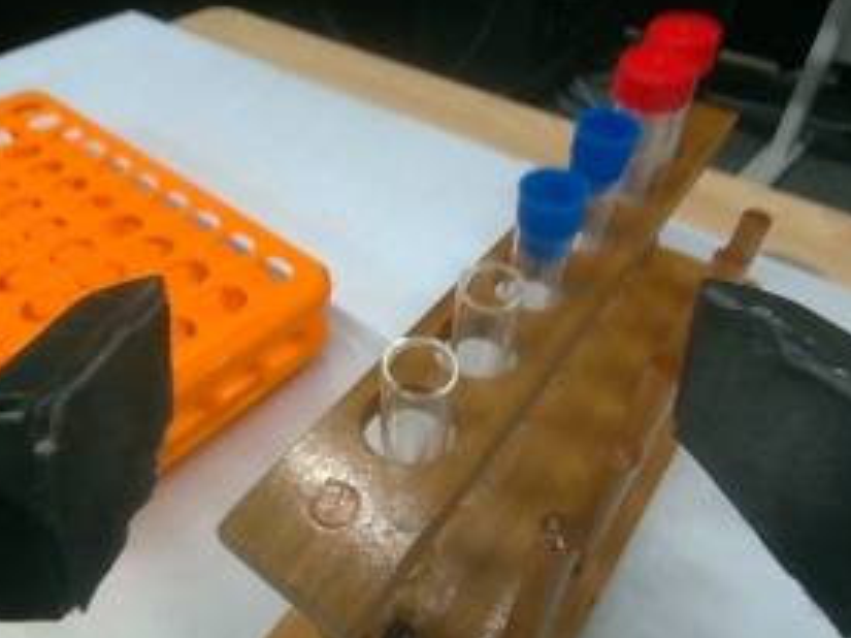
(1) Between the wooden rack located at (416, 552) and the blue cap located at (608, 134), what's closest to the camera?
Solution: The wooden rack is closer.
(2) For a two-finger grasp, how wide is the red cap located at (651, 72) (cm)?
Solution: 2.2 centimetres wide.
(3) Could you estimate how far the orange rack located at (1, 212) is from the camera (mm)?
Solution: Depth: 284 millimetres.
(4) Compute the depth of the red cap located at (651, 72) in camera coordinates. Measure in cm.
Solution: Roughly 18.2 centimetres from the viewpoint.
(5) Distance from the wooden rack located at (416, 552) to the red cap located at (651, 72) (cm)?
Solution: It's about 13.9 centimetres.
